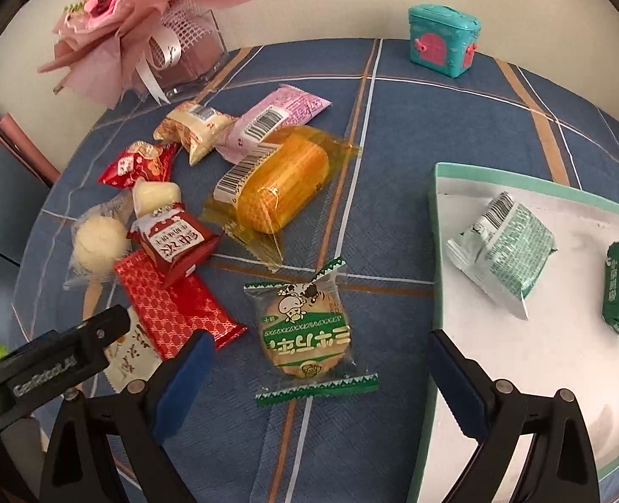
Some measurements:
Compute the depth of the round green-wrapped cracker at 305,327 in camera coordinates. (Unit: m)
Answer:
0.131
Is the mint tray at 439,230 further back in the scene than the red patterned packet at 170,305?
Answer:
no
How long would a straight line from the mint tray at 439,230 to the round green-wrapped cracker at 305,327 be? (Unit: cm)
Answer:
8.9
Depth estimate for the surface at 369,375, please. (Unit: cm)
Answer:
12.5
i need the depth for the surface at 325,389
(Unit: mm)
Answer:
122
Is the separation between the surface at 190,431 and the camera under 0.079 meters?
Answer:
no
